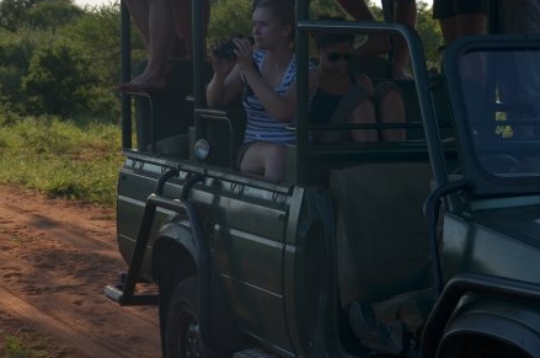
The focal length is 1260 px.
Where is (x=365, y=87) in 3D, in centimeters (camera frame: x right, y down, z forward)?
(39, -37, 510)

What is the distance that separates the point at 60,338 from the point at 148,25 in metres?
1.88

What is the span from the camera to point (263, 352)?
5.09 metres

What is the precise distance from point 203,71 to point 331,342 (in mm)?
1569

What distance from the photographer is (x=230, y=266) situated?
16.9ft

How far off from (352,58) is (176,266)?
1.28 meters

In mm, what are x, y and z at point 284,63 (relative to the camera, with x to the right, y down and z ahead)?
(62, -484, 5262)

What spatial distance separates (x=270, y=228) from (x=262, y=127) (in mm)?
639

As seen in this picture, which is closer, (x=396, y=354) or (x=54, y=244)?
(x=396, y=354)

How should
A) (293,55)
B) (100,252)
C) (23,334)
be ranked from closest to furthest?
(293,55)
(23,334)
(100,252)

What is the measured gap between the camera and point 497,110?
4.05 metres

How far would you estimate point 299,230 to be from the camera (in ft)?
14.9

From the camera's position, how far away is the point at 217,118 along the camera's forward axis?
5449 mm

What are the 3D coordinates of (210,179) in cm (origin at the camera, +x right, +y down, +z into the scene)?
(-25, 0, 537)

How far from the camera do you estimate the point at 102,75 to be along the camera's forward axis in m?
25.9

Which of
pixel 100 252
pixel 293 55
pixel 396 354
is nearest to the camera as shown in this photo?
pixel 396 354

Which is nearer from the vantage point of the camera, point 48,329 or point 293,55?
point 293,55

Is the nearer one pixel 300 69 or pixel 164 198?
pixel 300 69

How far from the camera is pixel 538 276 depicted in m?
3.41

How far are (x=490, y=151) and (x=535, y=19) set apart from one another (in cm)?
172

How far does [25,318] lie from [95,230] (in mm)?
3274

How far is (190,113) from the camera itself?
6441mm

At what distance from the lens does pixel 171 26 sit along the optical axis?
630 centimetres
